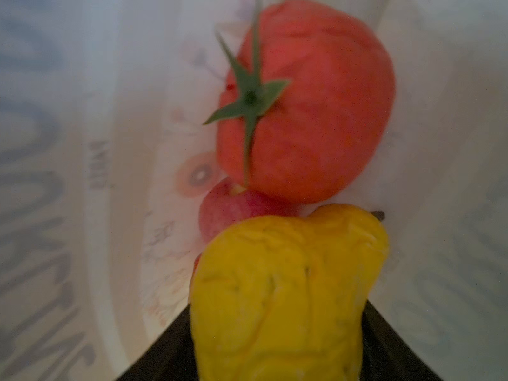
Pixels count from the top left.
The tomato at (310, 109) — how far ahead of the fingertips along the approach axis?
~0.6 inches

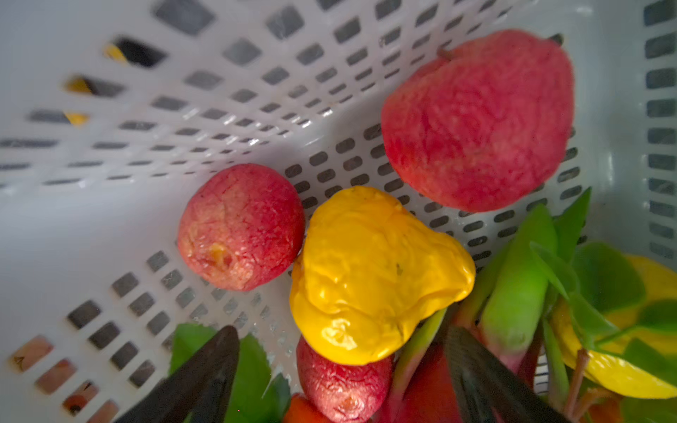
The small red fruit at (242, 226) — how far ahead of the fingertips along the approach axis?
~0.8 inches

